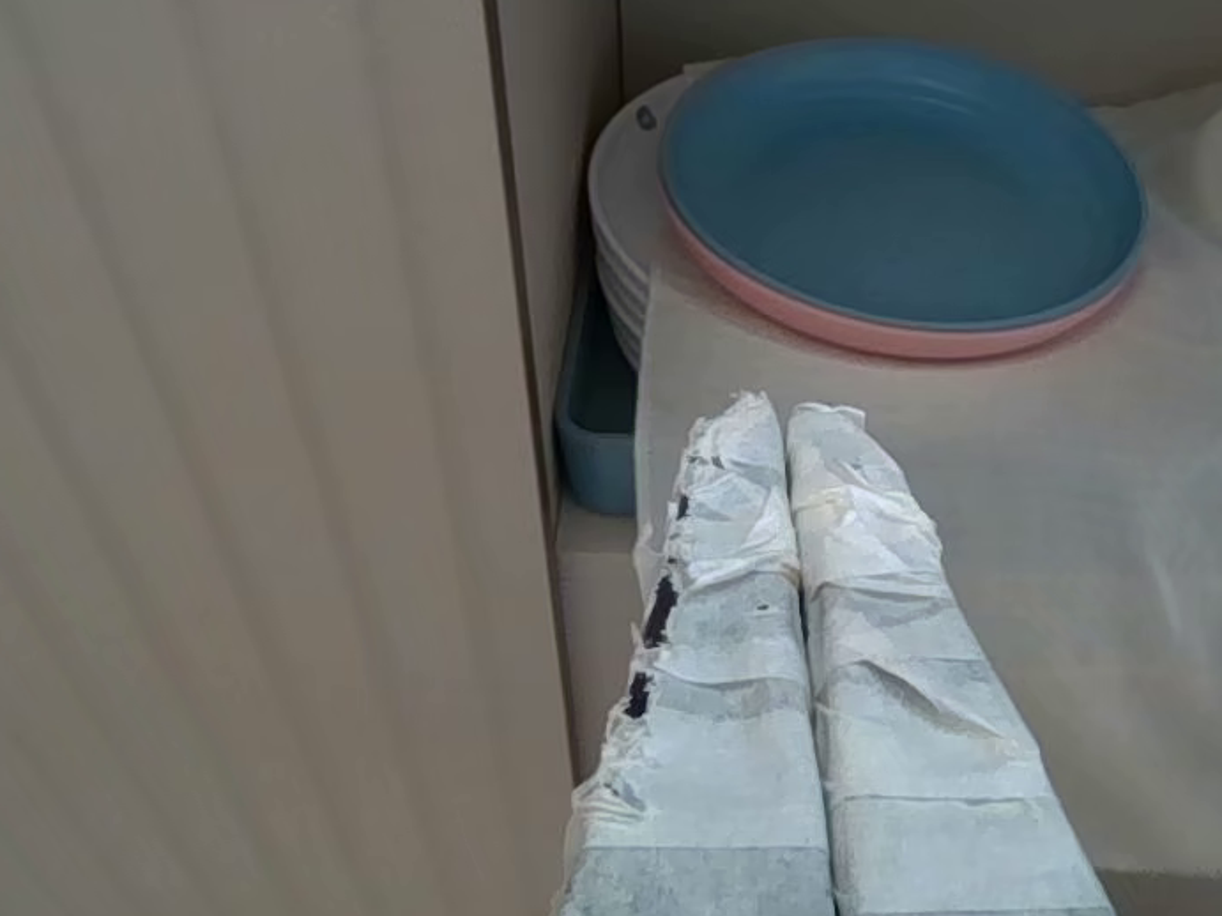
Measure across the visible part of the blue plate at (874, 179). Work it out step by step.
True size: about 18.8 cm
Opposite edges: (661, 144), (1143, 224)
Size in the image = sqrt((1143 - 661)^2 + (224 - 144)^2) = 489 px
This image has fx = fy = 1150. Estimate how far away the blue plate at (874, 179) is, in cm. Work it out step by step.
Depth = focal length * true size / size in the image = 1150 * 18.8 / 489 = 44.2 cm
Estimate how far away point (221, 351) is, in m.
0.332
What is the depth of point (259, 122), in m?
0.281
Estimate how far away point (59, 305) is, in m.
0.324
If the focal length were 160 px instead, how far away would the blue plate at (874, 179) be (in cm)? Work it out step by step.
Depth = focal length * true size / size in the image = 160 * 18.8 / 489 = 6.2 cm
